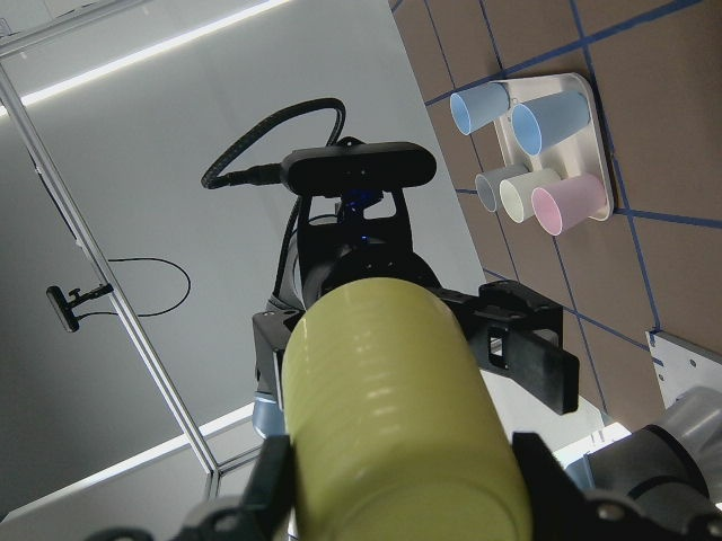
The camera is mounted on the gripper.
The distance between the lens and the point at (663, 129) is 0.600 metres.
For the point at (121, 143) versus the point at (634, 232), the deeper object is the point at (121, 143).
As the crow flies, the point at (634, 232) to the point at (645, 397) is 0.346 metres.
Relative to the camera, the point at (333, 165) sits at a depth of 0.291 metres.
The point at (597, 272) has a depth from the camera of 0.886 metres.
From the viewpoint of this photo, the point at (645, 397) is 0.914 metres away.
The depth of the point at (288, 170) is 0.289 metres.
